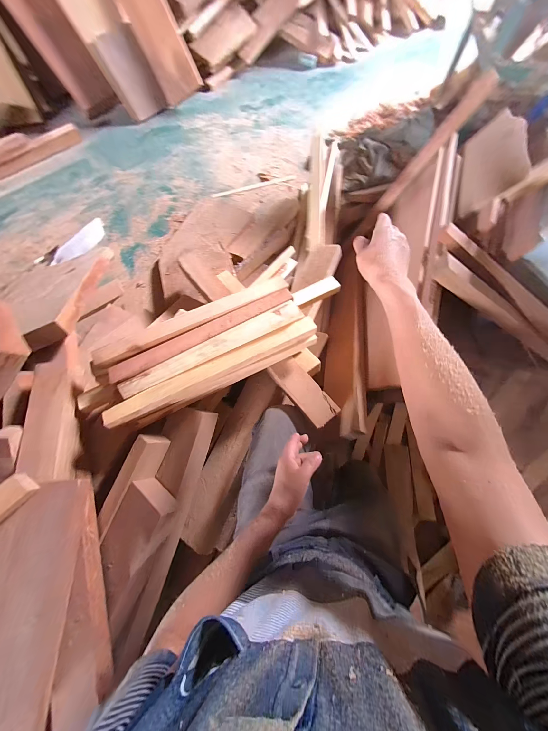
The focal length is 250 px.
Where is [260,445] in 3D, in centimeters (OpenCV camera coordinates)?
(-3.2, 19.3, 61.3)

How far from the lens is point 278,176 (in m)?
1.41

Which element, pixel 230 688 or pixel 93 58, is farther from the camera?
pixel 93 58

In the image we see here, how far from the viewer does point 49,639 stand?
16.27 inches

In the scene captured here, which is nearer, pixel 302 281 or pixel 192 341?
pixel 192 341

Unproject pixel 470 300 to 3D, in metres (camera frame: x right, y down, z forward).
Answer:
(0.505, -0.167, 0.651)

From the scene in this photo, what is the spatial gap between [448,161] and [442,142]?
0.08 meters

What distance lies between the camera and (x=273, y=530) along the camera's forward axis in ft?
1.33

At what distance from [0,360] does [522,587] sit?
26.57 inches

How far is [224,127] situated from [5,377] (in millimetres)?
1914

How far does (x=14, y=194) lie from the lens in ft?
4.70

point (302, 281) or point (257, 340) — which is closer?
point (257, 340)

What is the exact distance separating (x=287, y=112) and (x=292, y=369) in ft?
6.01

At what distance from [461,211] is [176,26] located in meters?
1.96

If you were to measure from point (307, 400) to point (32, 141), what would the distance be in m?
2.21

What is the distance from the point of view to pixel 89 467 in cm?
61.7

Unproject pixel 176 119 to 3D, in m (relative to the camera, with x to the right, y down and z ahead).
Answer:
(-0.627, -1.576, 1.629)

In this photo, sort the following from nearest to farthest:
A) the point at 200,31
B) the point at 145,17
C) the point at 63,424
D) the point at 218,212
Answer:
the point at 63,424
the point at 218,212
the point at 145,17
the point at 200,31

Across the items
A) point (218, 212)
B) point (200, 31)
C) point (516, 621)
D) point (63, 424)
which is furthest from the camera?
point (200, 31)

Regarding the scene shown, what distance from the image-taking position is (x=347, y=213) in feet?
4.38

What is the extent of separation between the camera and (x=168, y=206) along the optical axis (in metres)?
1.35

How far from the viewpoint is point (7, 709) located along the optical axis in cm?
37.2

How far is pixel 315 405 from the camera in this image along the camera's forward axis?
2.104 feet
